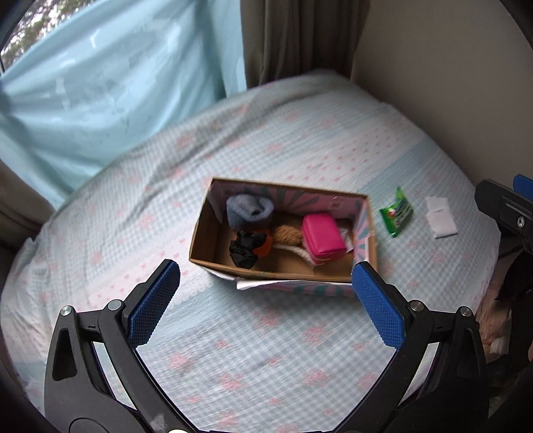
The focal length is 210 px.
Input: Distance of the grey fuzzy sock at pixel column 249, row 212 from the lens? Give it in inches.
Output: 14.7 inches
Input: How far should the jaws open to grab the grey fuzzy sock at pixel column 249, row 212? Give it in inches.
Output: 3.5 inches
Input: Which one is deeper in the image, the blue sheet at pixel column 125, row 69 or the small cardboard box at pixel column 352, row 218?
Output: the blue sheet
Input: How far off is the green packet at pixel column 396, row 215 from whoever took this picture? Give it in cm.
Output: 41.2 centimeters
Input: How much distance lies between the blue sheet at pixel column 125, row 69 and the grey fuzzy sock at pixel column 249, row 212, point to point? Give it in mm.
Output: 759 millimeters
